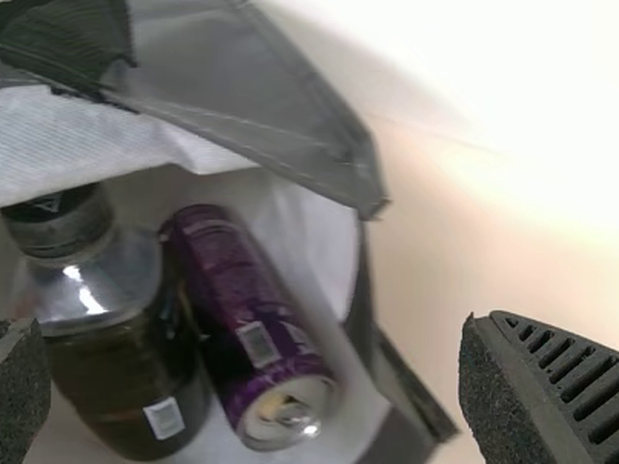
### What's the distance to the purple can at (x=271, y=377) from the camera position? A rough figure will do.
0.28 meters.

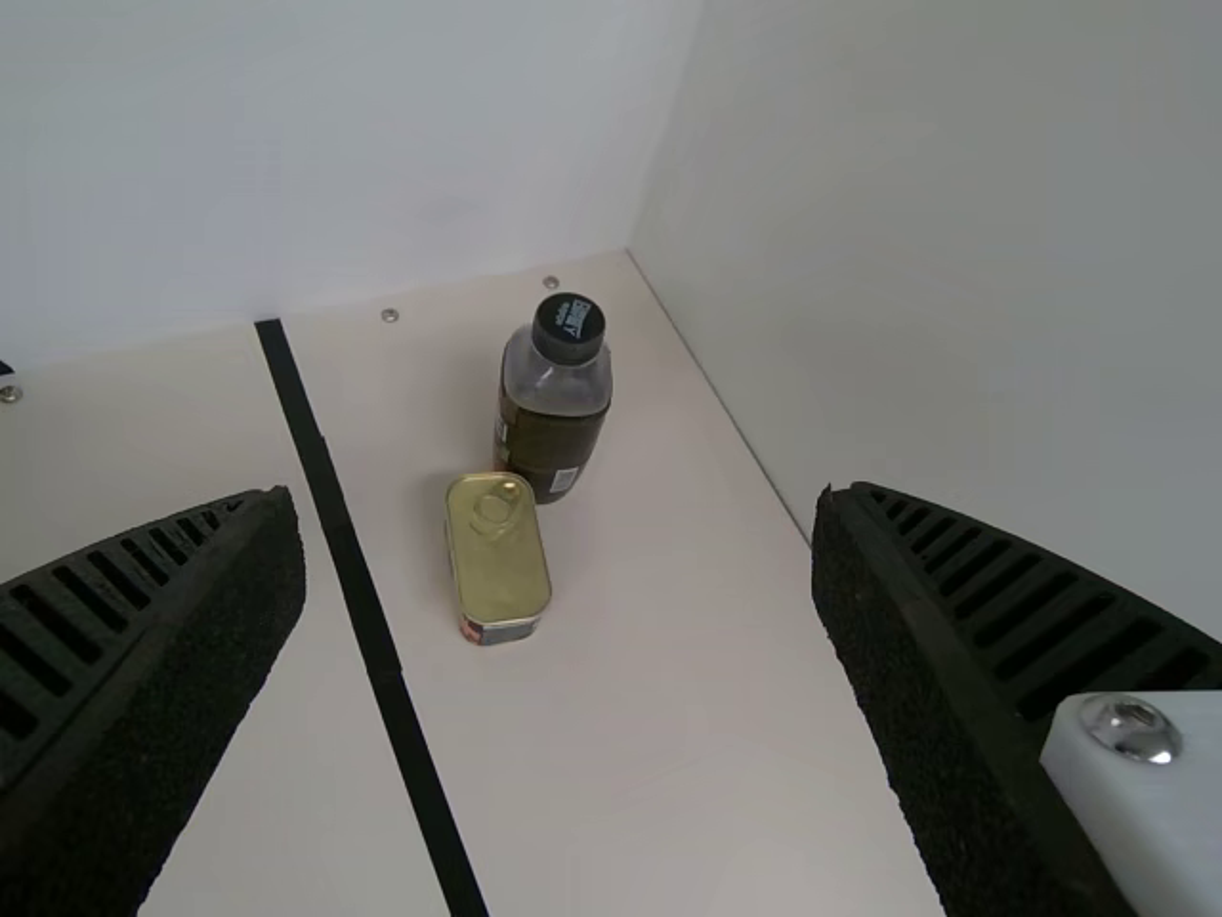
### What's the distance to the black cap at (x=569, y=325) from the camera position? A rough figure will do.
0.41 meters.

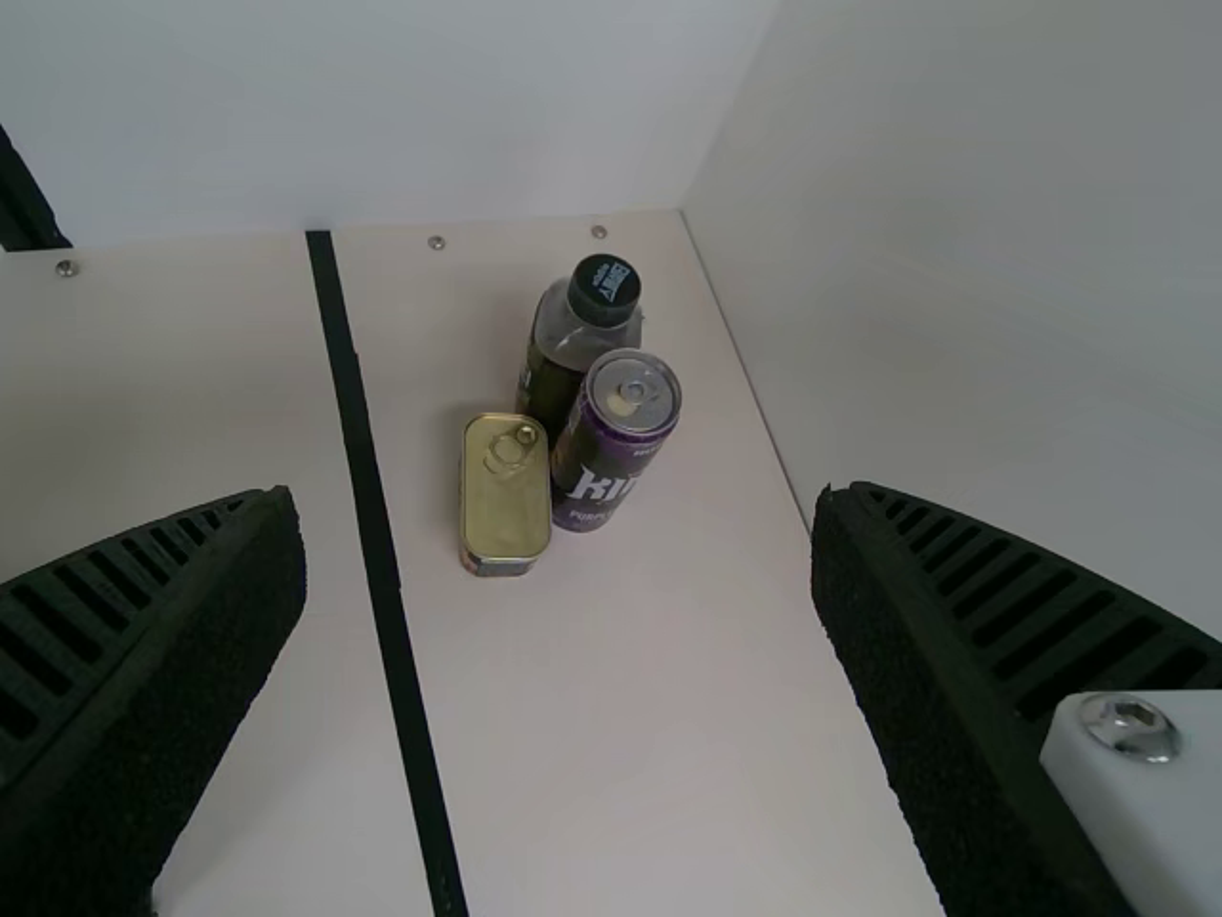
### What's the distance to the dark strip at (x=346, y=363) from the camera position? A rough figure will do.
0.54 meters.

